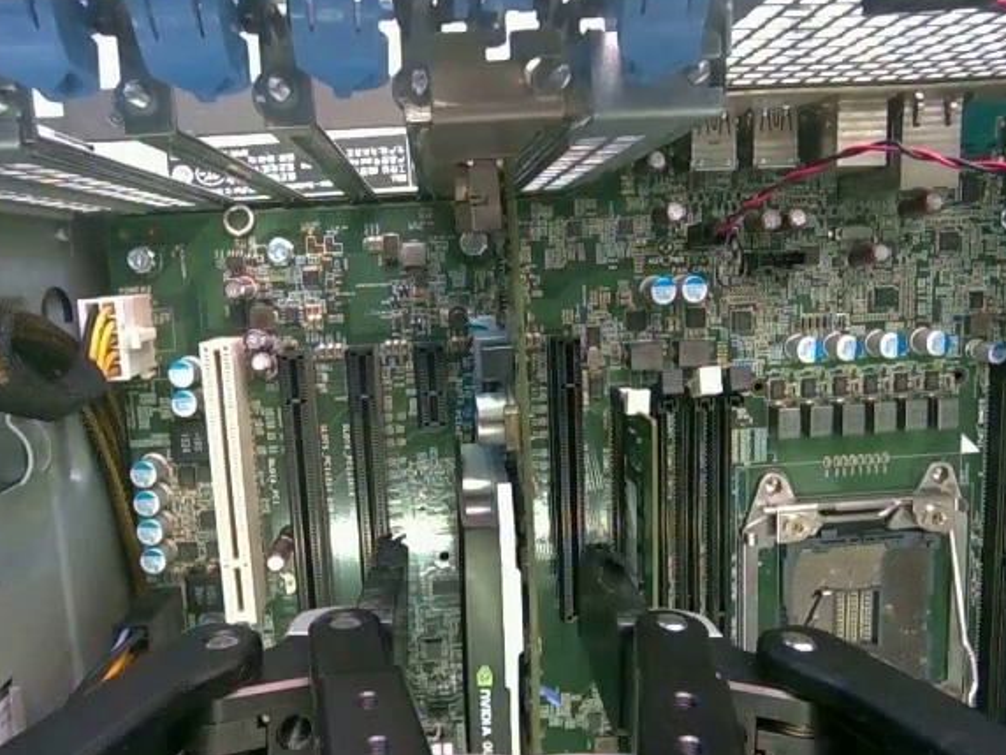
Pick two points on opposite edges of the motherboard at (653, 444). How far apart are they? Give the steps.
Real size ≈ 27.0 cm
Opposite edges: (142, 516), (987, 398)
Size in the image = √((987 - 142)² + (516 - 398)²) = 853 px
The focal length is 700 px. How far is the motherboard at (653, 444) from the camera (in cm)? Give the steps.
Distance from the camera = focal length · real size / size in the image = 700 · 27.0 / 853 = 22.2 cm
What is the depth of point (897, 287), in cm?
21.7
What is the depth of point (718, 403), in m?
0.213
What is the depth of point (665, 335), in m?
0.216
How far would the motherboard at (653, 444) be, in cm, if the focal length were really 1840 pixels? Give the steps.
Distance from the camera = focal length · real size / size in the image = 1840 · 27.0 / 853 = 58.2 cm
